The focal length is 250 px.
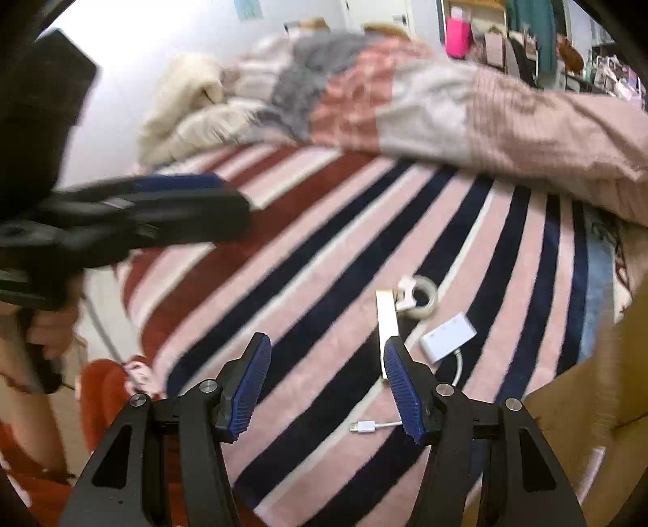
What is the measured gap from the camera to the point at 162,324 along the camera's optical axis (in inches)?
10.44

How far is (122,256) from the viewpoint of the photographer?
70 mm

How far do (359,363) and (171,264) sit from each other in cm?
29.7

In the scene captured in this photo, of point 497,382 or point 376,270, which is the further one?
point 376,270

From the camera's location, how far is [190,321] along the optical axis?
260mm

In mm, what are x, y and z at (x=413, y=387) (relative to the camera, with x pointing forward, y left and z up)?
(76, -31, -38)

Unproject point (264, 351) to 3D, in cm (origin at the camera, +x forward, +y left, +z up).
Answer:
(10.5, 2.6, -3.3)

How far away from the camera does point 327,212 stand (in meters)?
0.33

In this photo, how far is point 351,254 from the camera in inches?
11.18

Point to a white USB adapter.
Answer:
(448, 335)

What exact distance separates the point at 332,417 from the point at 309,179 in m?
0.34

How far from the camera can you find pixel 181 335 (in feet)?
0.82

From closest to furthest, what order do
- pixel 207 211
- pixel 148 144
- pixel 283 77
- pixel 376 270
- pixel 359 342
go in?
pixel 207 211 → pixel 359 342 → pixel 376 270 → pixel 283 77 → pixel 148 144

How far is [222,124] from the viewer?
0.51m

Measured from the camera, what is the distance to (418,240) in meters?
0.28

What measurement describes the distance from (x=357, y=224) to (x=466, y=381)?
22.1 centimetres

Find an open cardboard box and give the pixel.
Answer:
(588, 404)

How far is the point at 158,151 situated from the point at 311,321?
0.69 m

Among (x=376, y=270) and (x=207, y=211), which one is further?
(x=376, y=270)
